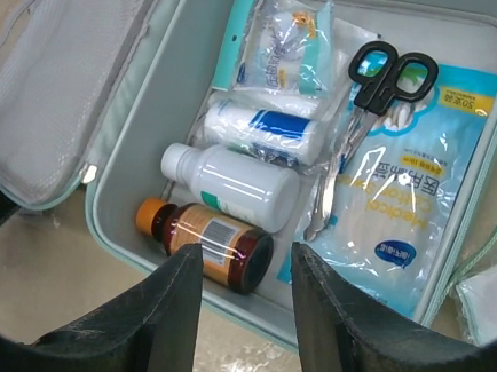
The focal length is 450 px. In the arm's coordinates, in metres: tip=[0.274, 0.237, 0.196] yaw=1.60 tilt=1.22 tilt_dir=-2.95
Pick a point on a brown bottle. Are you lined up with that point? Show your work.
Brown bottle: pixel (237, 250)
Spot straight below the gripper: (349, 298)
Error right in the picture: about -0.059 m
Error up in the picture: about 0.028 m
Picture right, in the arm's axes = (cos(yaw), sin(yaw)) = (cos(1.60), sin(1.60)) = (-0.029, 1.000)
Picture up, in the arm's axes = (-sin(yaw), cos(yaw)) = (-1.000, -0.029)
Move = error right * picture right + error up * picture up = -0.059 * (-0.029, 1.000) + 0.028 * (-1.000, -0.029) = (-0.026, -0.060) m
New position = tip + move = (0.274, 0.237) + (-0.026, -0.060) = (0.248, 0.177) m
Distance to move = sqrt((-0.026)^2 + (-0.060)^2) = 0.065 m
Lined up (within 0.02 m)? 0.065 >= 0.02, so no
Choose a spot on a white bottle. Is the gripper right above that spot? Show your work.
White bottle: pixel (253, 191)
Spot straight below the gripper: (349, 298)
Error right in the picture: about -0.048 m
Error up in the picture: about 0.065 m
Picture right, in the arm's axes = (cos(yaw), sin(yaw)) = (cos(1.60), sin(1.60)) = (-0.029, 1.000)
Picture up, in the arm's axes = (-sin(yaw), cos(yaw)) = (-1.000, -0.029)
Move = error right * picture right + error up * picture up = -0.048 * (-0.029, 1.000) + 0.065 * (-1.000, -0.029) = (-0.064, -0.050) m
New position = tip + move = (0.274, 0.237) + (-0.064, -0.050) = (0.210, 0.187) m
Distance to move = sqrt((-0.064)^2 + (-0.050)^2) = 0.081 m
Lined up (within 0.02 m)? 0.081 >= 0.02, so no
